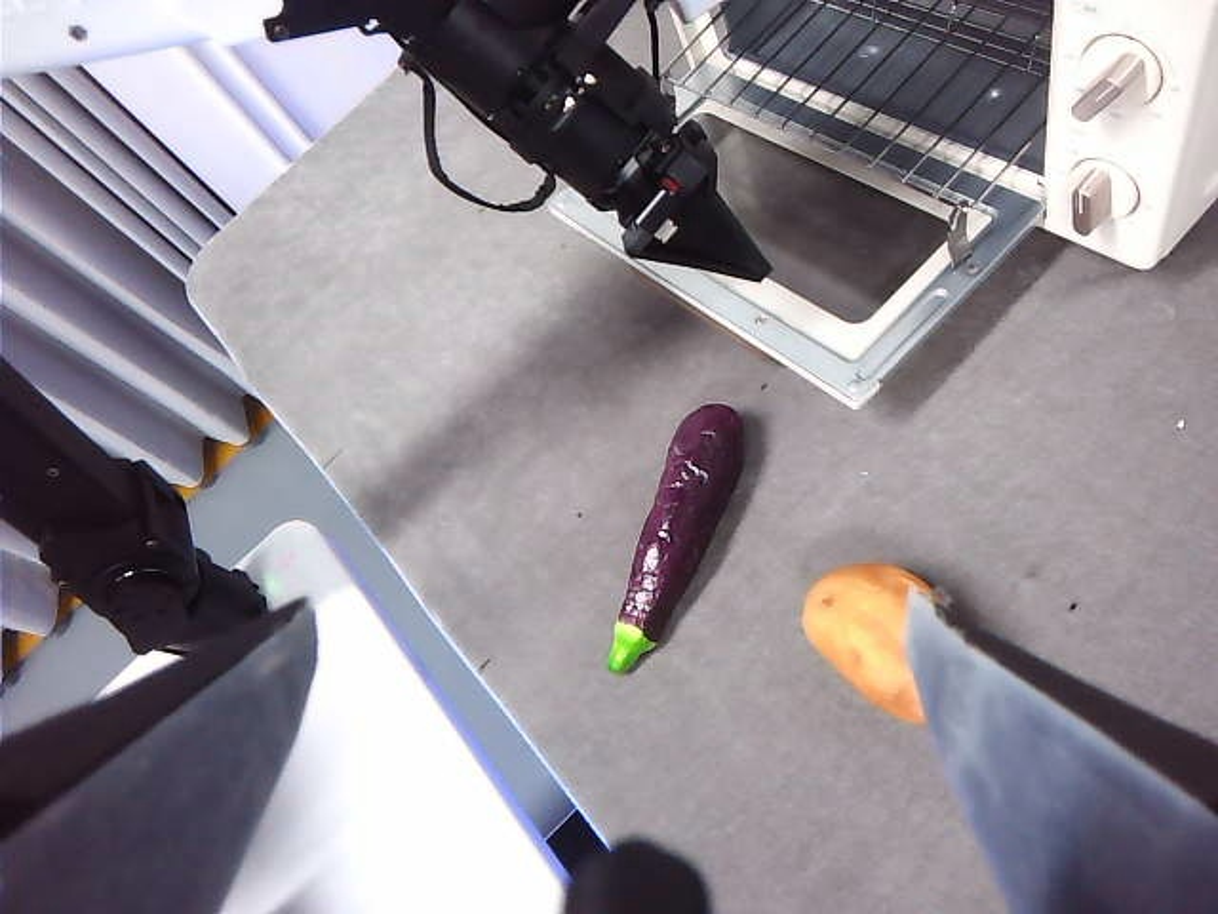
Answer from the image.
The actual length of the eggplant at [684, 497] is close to one hundred sixty-four millimetres.
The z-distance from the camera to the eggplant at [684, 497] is four hundred ninety-two millimetres.
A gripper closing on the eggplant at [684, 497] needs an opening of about forty millimetres.
